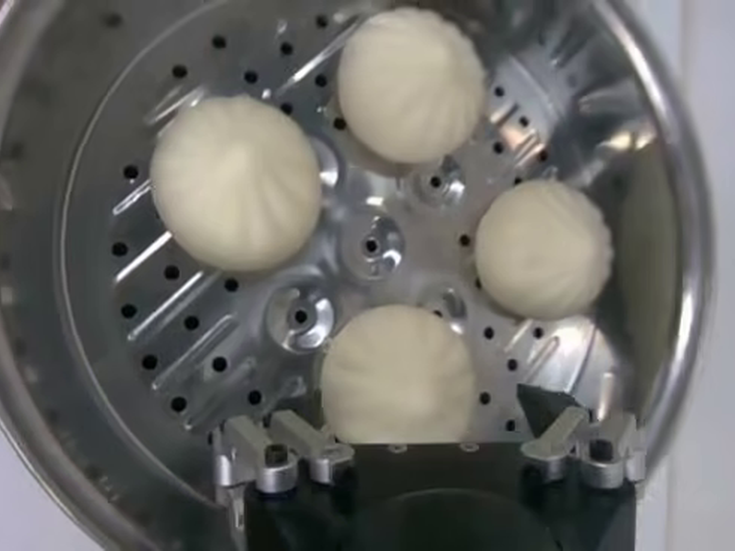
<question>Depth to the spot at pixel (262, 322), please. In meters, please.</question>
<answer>0.242</answer>
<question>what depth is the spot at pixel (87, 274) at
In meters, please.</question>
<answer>0.224</answer>
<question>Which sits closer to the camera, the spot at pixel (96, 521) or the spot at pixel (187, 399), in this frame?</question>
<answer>spot at pixel (96, 521)</answer>
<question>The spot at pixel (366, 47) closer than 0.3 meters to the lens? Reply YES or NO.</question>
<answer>YES.</answer>
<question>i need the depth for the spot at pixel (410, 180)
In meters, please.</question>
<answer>0.265</answer>
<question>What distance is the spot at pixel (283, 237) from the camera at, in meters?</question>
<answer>0.211</answer>
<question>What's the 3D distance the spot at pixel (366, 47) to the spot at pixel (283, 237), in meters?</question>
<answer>0.092</answer>
